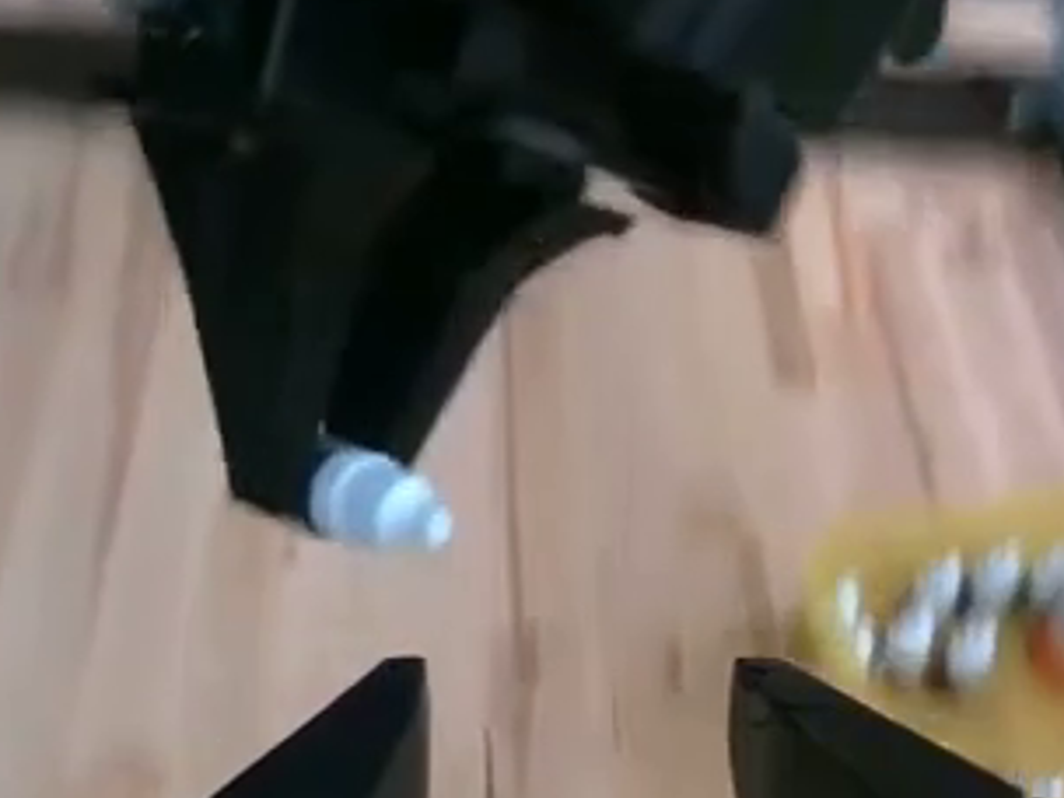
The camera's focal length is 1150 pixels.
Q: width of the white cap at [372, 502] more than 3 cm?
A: No.
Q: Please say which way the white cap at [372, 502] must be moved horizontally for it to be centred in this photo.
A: right
